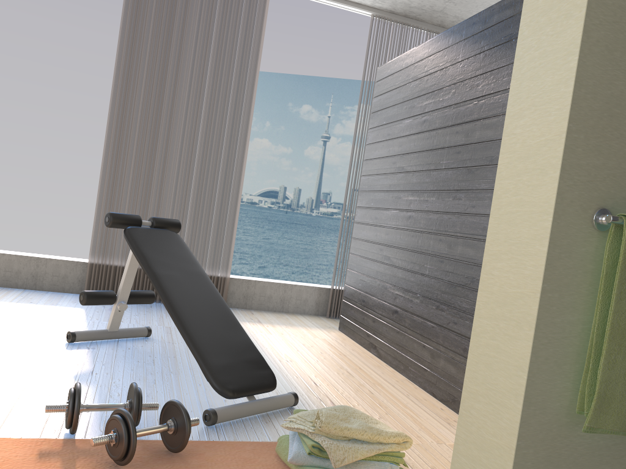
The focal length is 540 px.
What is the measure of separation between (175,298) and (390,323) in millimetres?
1560

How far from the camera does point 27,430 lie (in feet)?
6.15

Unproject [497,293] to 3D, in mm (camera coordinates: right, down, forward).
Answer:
(399, 127, 1170)

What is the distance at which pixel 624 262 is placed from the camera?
1022 mm

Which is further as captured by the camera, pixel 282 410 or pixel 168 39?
pixel 168 39

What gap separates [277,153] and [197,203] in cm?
3086

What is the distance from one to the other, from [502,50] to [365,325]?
2.05 metres

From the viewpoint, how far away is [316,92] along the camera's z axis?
34339 mm

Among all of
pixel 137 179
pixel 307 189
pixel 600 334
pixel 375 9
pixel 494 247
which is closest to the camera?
pixel 600 334

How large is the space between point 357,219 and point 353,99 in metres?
30.7

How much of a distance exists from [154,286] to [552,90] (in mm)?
1991

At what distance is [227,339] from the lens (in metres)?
2.49

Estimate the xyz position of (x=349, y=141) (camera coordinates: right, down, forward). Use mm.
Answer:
(2310, -5823, 33863)

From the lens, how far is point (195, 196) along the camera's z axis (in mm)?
4445

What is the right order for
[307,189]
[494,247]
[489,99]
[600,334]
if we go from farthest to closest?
[307,189], [489,99], [494,247], [600,334]

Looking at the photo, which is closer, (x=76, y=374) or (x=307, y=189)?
(x=76, y=374)

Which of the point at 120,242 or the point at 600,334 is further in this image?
the point at 120,242

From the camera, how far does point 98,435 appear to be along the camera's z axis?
1920 mm

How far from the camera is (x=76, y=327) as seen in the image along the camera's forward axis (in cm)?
330

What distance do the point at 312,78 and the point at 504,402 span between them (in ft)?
114

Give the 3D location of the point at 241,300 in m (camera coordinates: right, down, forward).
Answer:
(-0.62, 0.58, 4.70)

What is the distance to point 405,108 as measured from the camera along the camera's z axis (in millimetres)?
3756

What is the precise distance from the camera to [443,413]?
2713mm
